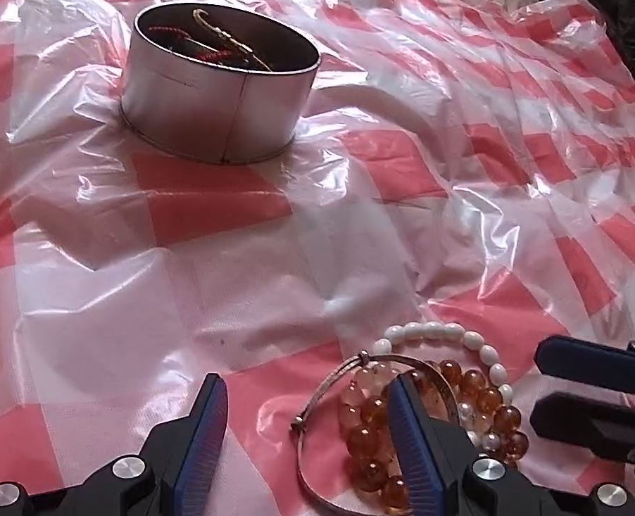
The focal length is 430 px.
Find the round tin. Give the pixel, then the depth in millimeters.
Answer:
(216, 100), 173 millimeters

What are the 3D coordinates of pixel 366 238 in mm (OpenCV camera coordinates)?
(22, -9, 198)

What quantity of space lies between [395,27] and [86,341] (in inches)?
16.98

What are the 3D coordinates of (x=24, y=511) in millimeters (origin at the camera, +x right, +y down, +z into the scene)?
(-54, 47, 57)

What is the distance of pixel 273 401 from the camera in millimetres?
141

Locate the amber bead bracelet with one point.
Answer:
(371, 452)

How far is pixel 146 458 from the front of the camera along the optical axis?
0.263ft

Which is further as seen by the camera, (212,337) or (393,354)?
(393,354)

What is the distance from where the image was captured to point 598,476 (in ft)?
0.48

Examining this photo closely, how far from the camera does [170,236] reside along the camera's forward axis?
0.532 ft

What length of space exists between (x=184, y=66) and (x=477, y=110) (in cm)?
24.2

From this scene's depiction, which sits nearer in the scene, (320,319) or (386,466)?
(386,466)

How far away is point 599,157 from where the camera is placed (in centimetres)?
40.3

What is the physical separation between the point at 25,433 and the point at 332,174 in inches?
6.79

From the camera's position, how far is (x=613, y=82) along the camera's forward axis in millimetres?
637

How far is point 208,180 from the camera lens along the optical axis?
7.20 inches

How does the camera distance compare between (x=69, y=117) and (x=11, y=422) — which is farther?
(x=69, y=117)

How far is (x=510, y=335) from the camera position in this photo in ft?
0.64

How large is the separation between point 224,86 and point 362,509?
6.62 inches
